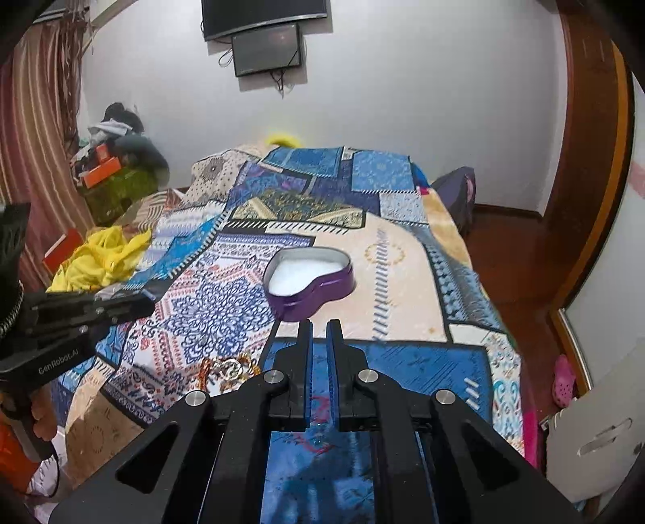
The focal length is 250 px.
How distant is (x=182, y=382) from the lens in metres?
0.197

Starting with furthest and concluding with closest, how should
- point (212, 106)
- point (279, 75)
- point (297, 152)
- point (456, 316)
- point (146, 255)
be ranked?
point (212, 106) → point (279, 75) → point (297, 152) → point (146, 255) → point (456, 316)

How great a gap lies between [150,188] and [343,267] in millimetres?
1861

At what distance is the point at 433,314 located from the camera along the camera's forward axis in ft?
0.740

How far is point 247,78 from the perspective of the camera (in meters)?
1.144

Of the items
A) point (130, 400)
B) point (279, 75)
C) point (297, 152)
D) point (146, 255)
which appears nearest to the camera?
point (130, 400)

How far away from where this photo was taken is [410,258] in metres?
0.308

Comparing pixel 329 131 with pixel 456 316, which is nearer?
pixel 456 316

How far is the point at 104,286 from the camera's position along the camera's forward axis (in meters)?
0.514

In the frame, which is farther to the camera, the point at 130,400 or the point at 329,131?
the point at 329,131

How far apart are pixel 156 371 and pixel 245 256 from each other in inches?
8.48

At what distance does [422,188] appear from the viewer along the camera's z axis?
0.669m

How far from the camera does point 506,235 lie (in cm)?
136.2

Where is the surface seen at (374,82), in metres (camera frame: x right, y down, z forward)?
(0.346, -1.053, 1.104)

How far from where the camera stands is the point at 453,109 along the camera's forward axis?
111.8cm

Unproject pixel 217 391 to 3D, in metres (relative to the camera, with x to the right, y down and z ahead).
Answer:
(-0.085, 0.111, 0.191)

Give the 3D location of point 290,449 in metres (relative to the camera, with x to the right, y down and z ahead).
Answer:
(-0.016, 0.129, 0.141)

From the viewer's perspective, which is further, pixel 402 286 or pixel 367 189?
pixel 367 189

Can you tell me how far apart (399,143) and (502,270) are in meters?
0.977

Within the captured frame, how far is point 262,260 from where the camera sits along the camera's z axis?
1.171 ft

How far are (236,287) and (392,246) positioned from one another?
0.219 meters

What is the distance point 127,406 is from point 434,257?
398 mm

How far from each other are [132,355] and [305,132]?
4.872 ft
